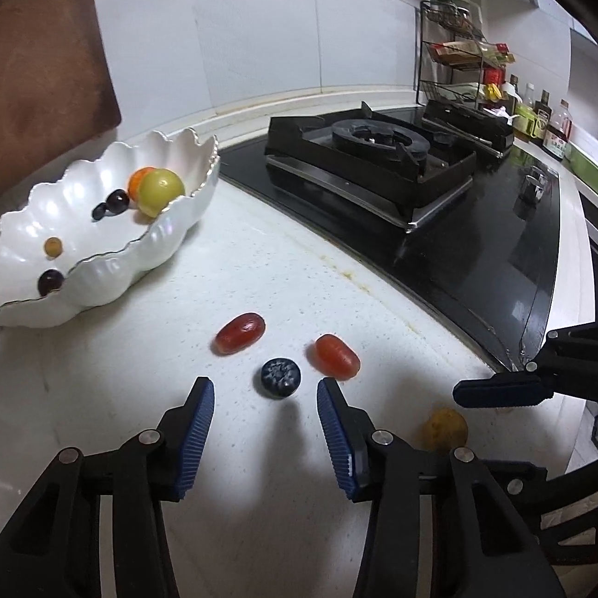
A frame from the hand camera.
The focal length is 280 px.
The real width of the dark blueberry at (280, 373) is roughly 2 centimeters.
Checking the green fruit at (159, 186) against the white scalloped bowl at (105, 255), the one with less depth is the white scalloped bowl.
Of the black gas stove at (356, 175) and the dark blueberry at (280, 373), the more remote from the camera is the black gas stove.
